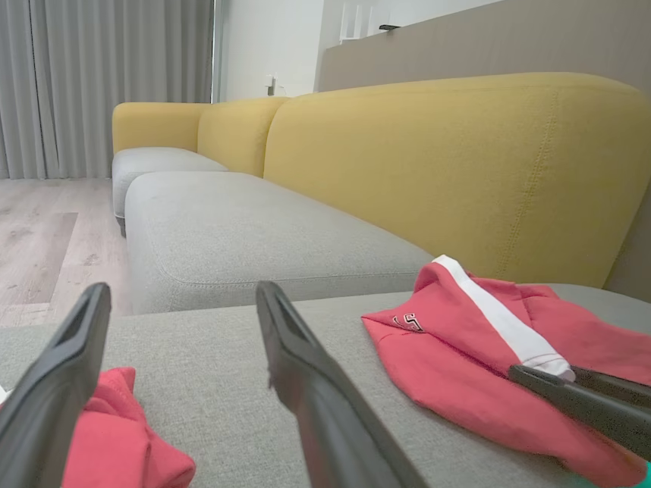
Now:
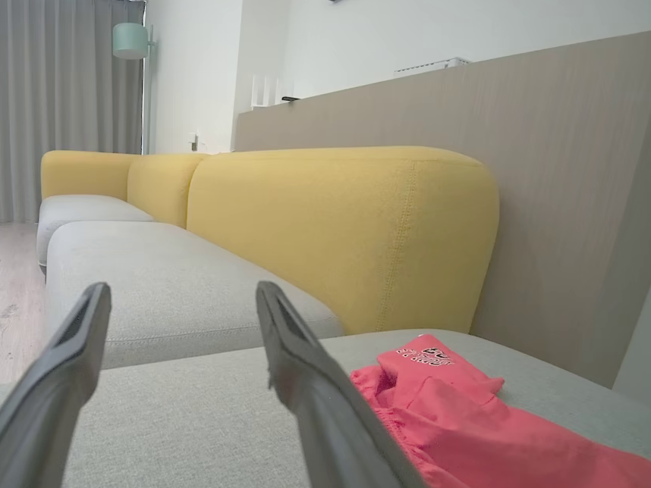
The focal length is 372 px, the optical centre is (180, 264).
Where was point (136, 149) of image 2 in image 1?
[206, 97]
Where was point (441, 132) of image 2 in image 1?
[586, 56]
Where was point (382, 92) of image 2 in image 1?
[509, 10]
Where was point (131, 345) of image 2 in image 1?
[226, 288]
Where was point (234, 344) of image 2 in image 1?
[335, 291]
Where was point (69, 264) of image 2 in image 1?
[152, 211]
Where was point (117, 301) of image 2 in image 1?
[208, 246]
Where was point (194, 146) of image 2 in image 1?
[271, 90]
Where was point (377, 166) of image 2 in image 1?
[509, 95]
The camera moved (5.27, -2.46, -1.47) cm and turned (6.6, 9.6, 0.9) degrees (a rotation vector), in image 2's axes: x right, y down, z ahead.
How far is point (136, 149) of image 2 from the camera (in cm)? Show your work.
Match in image 1: (206, 97)
Lens distortion: small
Corrected for the turn = (206, 97) rotated by (-6.6, -9.6, -0.9) degrees = (141, 146)
Disparity in x = 141 − 136 = 5 px, too small to triangulate
Estimated depth ≈ 358.5 cm
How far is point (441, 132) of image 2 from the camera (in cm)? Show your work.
Match in image 1: (586, 56)
Lens distortion: too large to triangulate
Estimated depth ≈ 91.6 cm
